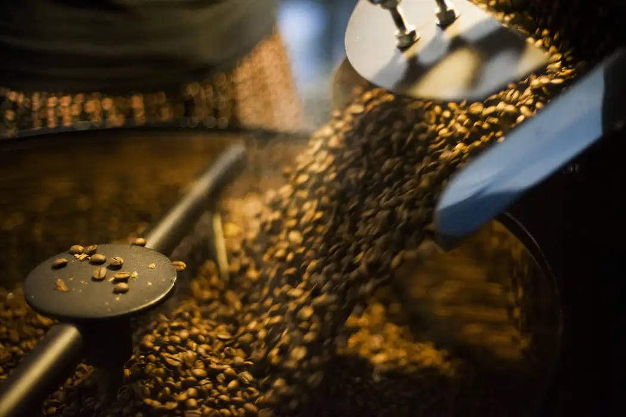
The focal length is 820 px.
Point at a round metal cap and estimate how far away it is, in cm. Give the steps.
Location: (99, 291)
Edges: (25, 293), (176, 274)
Apparent size = √((176 − 25)² + (293 − 274)²) = 152 px
Real size ≈ 8.7 cm
Depth = focal length × real size ÷ apparent size = 820 × 8.7 ÷ 152 = 46.9 cm
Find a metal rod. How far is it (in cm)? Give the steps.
Location: (195, 202)
Edges: (154, 248), (243, 146)
Apparent size = √((243 − 154)² + (248 − 146)²) = 135 px
Real size ≈ 11.4 cm
Depth = focal length × real size ÷ apparent size = 820 × 11.4 ÷ 135 = 69.2 cm
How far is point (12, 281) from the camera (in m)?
0.65
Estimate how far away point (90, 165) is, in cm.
71.2
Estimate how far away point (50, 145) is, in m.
0.67
